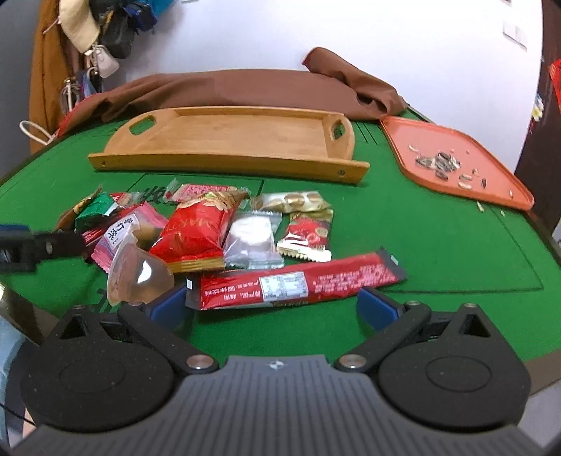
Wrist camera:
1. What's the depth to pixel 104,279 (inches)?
About 6.6 inches.
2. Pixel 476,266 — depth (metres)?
About 0.190 metres.
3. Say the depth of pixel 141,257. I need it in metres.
About 0.139 metres.
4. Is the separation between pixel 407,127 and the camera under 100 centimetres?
Yes.
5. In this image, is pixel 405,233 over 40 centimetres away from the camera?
No.
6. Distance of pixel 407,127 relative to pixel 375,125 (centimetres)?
About 8.6 centimetres.
